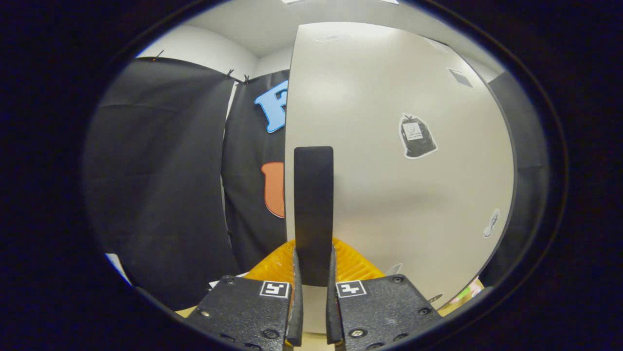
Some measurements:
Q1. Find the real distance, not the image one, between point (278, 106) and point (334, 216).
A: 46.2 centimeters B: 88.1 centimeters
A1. B: 88.1 centimeters

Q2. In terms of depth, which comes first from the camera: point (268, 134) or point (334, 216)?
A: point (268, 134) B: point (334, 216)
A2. B: point (334, 216)

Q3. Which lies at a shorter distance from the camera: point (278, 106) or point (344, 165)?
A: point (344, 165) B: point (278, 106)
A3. A: point (344, 165)

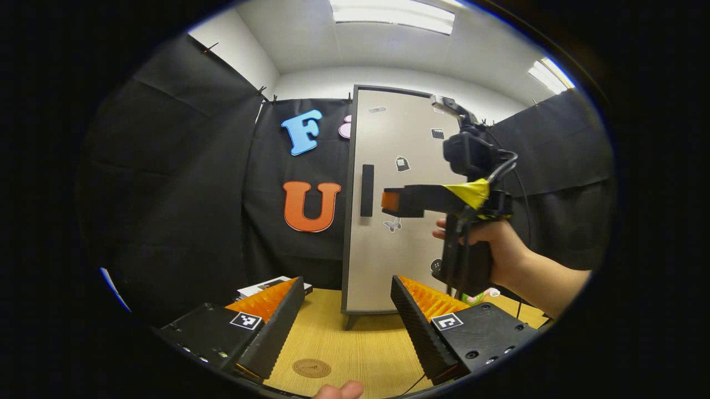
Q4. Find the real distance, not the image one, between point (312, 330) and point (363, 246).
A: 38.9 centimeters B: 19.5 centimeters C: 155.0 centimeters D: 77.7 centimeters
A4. A: 38.9 centimeters

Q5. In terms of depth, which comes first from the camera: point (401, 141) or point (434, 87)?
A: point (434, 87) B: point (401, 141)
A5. B: point (401, 141)

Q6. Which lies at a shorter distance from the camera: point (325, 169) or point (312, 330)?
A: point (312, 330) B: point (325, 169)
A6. A: point (312, 330)

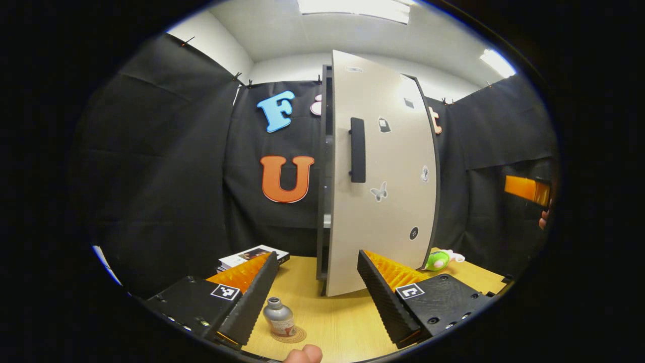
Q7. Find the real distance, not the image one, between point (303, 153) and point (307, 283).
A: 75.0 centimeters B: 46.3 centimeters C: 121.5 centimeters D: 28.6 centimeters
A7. A: 75.0 centimeters

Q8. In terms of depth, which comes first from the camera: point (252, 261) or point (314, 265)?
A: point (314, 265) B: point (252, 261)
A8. B: point (252, 261)

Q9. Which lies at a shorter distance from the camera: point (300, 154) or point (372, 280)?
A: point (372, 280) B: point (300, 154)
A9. A: point (372, 280)

